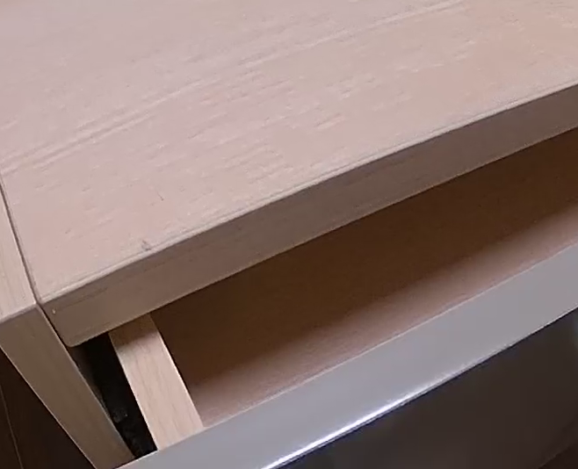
Operator: depth of the spot at <362, 280> relative to the spot at <178, 115>, how much more
Answer in millimeters. Reply in plain English.
Robot: The depth gap between the spot at <178, 115> and the farther spot at <362, 280> is 108 mm.
Operator: Estimate how far from the lens the nightstand at pixel <283, 56> is. Answer in millimeters. Reply in plain English.
Robot: From where the picture was taken, the nightstand at pixel <283, 56> is about 211 mm away.
